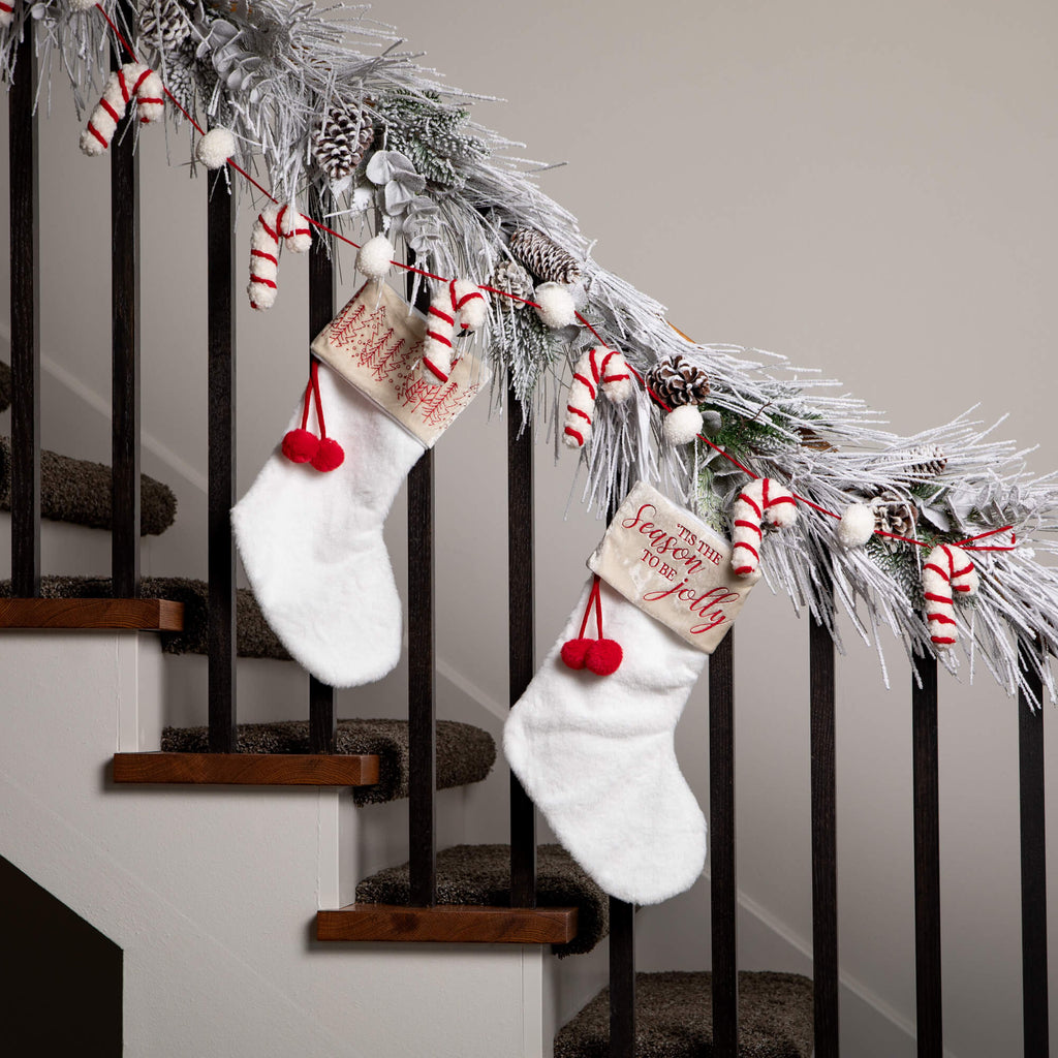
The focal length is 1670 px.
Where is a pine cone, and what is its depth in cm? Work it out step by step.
Position in the image: (342, 141)
Opposite edges: (327, 178), (358, 111)
Apparent span = sqrt((358 - 327)^2 + (178 - 111)^2) = 74 px
Actual span: about 8.7 cm
Distance from the camera = focal length * actual span / apparent span = 1670 * 8.7 / 74 = 196.3 cm
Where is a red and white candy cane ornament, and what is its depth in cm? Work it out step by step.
Position in the image: (270, 250)
Opposite edges: (253, 308), (289, 207)
Apparent span = sqrt((289 - 253)^2 + (308 - 207)^2) = 107 px
Actual span: about 12.7 cm
Distance from the camera = focal length * actual span / apparent span = 1670 * 12.7 / 107 = 198.2 cm
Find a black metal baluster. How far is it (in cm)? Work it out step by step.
Position in the image: (417, 670)
Opposite edges: (412, 257), (424, 902)
Apparent span = sqrt((424 - 412)^2 + (902 - 257)^2) = 645 px
Actual span: about 79.2 cm
Distance from the camera = focal length * actual span / apparent span = 1670 * 79.2 / 645 = 205.1 cm
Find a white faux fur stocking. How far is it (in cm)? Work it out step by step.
Position in the image: (615, 756)
Opposite edges: (589, 582), (633, 902)
Apparent span = sqrt((633 - 589)^2 + (902 - 582)^2) = 323 px
Actual span: about 38.2 cm
Distance from the camera = focal length * actual span / apparent span = 1670 * 38.2 / 323 = 197.5 cm
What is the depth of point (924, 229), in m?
2.819
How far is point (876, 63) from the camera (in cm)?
286.6
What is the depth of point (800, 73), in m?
2.911
